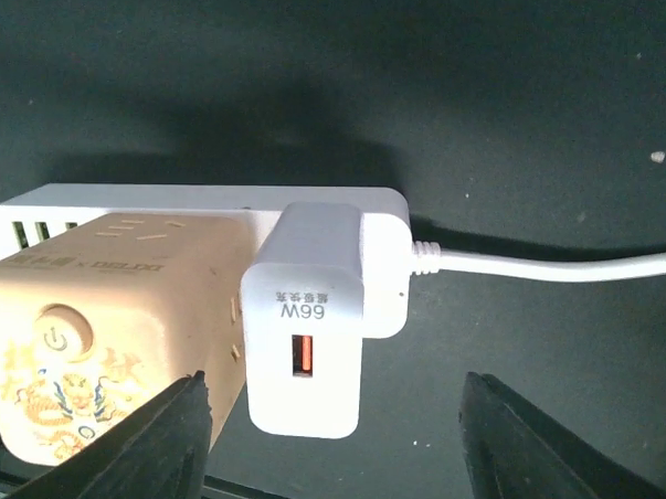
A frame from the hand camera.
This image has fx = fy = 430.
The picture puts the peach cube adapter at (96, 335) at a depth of 0.09 metres.
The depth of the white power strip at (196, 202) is 0.15 metres.
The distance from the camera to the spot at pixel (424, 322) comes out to 0.19 metres.
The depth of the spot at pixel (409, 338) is 0.19 metres.
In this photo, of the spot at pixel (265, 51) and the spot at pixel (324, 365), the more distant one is the spot at pixel (265, 51).
